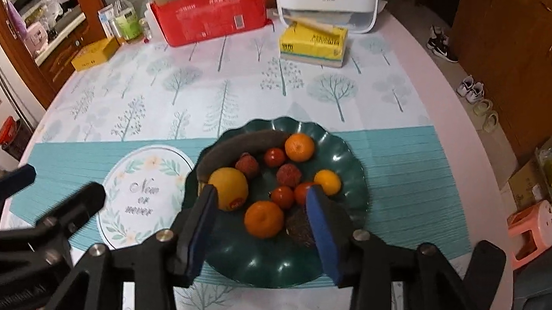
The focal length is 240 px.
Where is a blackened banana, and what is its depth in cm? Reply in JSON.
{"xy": [246, 143], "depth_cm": 32.9}
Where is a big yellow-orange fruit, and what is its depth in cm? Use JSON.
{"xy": [228, 187], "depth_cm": 27.3}
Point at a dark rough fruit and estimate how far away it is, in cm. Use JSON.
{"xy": [300, 228], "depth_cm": 23.6}
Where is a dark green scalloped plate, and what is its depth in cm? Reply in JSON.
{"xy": [269, 264], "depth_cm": 24.1}
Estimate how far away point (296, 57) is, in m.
0.481
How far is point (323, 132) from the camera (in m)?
0.334
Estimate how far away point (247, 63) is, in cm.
50.8
